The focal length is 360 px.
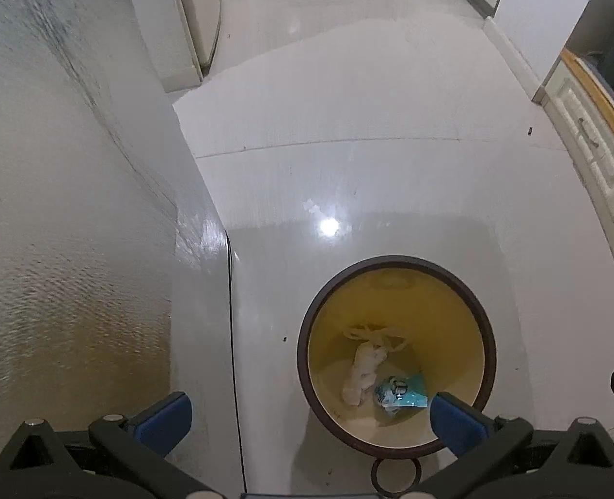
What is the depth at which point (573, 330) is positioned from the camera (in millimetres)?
664

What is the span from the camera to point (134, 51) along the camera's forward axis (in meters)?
0.264

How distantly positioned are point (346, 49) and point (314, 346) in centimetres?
98.3

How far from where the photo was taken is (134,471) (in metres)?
0.060

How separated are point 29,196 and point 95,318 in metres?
0.089

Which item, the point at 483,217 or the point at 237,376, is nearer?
the point at 237,376

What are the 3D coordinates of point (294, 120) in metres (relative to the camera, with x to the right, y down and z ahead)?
(-0.031, -0.335, 0.900)

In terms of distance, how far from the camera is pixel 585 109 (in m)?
0.755

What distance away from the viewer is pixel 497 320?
677 millimetres

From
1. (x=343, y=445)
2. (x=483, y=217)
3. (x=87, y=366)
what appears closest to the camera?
(x=87, y=366)

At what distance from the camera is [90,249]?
19.5 cm

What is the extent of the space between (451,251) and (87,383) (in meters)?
0.727

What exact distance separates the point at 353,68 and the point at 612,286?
3.151 ft

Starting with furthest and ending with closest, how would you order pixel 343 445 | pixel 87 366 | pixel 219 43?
1. pixel 219 43
2. pixel 343 445
3. pixel 87 366

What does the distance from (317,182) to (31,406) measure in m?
0.747

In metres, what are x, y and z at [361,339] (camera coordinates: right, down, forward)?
(0.100, 0.164, 0.648)

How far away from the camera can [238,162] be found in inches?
33.26

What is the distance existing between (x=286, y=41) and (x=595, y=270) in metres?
1.146

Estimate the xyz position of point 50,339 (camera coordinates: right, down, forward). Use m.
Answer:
(-0.127, 0.038, 0.142)

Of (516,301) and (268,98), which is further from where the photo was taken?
(268,98)

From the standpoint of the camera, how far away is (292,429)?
596mm

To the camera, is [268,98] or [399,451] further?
[268,98]

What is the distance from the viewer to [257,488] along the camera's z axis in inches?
21.55
